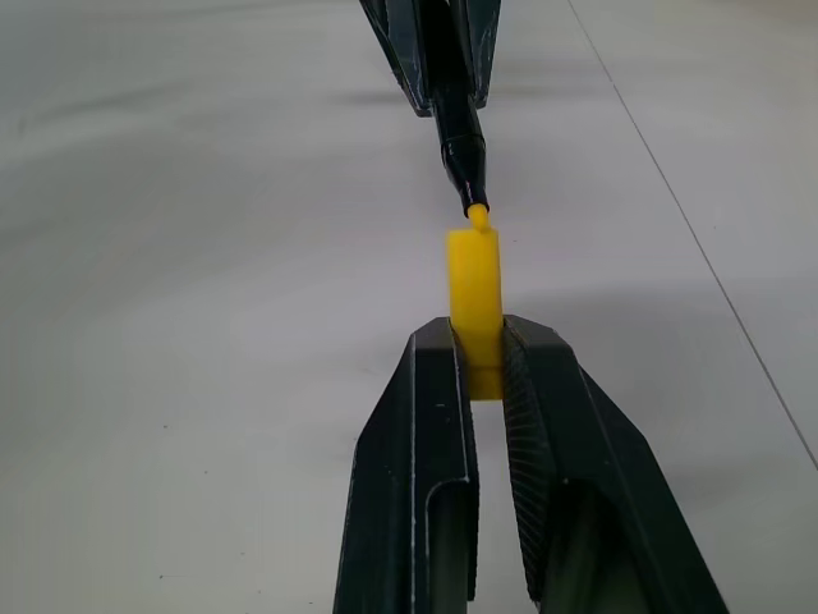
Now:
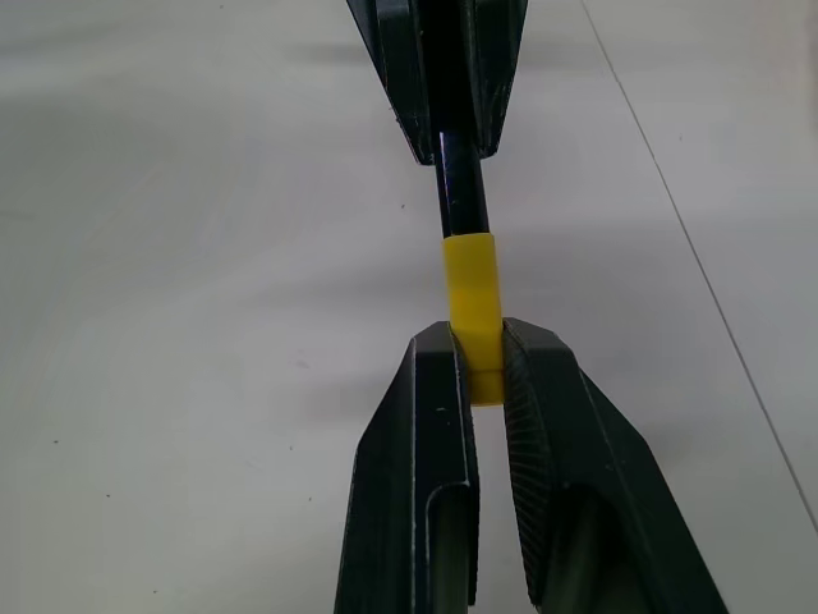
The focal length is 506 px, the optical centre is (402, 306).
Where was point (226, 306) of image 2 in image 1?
[295, 311]
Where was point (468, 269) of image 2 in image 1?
moved
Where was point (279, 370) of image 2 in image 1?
[339, 364]
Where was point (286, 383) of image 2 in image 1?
[346, 374]
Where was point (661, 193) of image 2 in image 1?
[682, 215]
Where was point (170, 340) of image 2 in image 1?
[248, 338]
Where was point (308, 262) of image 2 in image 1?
[363, 275]
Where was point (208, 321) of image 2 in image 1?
[280, 323]
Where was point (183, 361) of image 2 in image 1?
[259, 355]
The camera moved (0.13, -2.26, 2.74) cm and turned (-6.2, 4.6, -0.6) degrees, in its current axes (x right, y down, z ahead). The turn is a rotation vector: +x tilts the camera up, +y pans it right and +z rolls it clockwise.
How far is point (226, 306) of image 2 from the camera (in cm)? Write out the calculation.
Same point in image 1: (295, 311)
Lens distortion: small
With the camera's turn undone = (295, 311) rotated by (6.2, -4.6, 0.6) degrees = (251, 254)
Shift in y = 254 − 306 = -52 px
Pixels from centre = 254 − 306 = -52 px
Depth = (focal length × move down − pixels from centre × move ahead) / shift = (506 × (-2.26) − (-52) × 2.74) / (-52) = (-1143.56 − (-142.48)) / (-52) = -1001.08 / (-52) = 19.3 cm
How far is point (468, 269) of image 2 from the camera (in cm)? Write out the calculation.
Same point in image 1: it moved, so can't triangulate
Depth ≈ 9.3 cm
